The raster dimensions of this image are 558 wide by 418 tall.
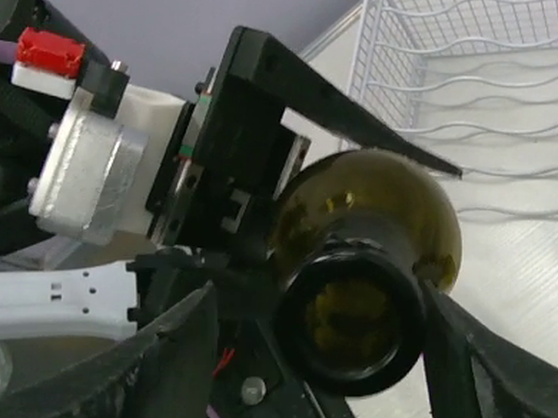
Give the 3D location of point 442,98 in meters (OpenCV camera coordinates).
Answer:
(0.179, -0.121, 0.603)

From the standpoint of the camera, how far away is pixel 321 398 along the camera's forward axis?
0.561m

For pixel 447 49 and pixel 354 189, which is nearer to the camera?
pixel 354 189

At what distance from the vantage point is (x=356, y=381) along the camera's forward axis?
0.130m

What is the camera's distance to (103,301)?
512 mm

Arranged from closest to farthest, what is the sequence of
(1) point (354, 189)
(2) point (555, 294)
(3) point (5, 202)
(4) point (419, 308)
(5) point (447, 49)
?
(4) point (419, 308)
(1) point (354, 189)
(3) point (5, 202)
(2) point (555, 294)
(5) point (447, 49)

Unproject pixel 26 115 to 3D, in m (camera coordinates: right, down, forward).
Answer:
(-0.106, -0.039, 0.250)

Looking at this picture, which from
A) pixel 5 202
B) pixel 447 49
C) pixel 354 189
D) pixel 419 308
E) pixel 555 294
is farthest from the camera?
pixel 447 49

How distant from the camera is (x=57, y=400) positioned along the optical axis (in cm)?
8.1

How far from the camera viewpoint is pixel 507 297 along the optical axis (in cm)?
49.3

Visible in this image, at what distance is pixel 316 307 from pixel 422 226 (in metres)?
0.071

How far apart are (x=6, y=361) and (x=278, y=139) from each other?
0.675 metres

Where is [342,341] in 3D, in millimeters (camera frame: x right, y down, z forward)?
(15, 32, 133)

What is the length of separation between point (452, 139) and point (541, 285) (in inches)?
7.11

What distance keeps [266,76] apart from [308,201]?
0.064 meters

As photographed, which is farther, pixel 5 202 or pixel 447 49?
pixel 447 49

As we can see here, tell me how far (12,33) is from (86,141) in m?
0.077

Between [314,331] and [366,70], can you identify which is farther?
[366,70]

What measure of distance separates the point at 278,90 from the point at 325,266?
0.126 metres

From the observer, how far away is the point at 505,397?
7.4 centimetres

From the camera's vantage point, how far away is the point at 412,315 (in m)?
0.128

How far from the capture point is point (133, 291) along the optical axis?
524 millimetres

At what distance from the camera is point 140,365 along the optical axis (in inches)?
3.76
